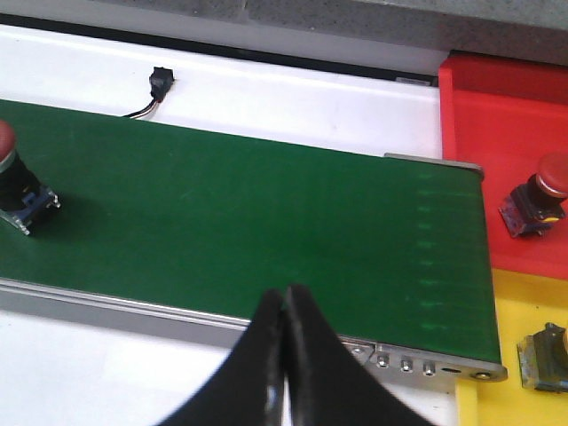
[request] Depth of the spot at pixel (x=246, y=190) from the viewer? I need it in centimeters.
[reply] Depth: 32.5 centimeters.
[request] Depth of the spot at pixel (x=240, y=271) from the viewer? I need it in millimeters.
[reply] The camera is 290 millimeters from the spot at pixel (x=240, y=271).
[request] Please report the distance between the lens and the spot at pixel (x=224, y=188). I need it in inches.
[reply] It's 12.8 inches away.
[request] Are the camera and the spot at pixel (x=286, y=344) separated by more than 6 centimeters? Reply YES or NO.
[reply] YES
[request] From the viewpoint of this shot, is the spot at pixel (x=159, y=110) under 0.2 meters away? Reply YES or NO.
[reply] NO
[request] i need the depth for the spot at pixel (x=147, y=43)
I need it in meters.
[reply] Maybe 0.519 meters.
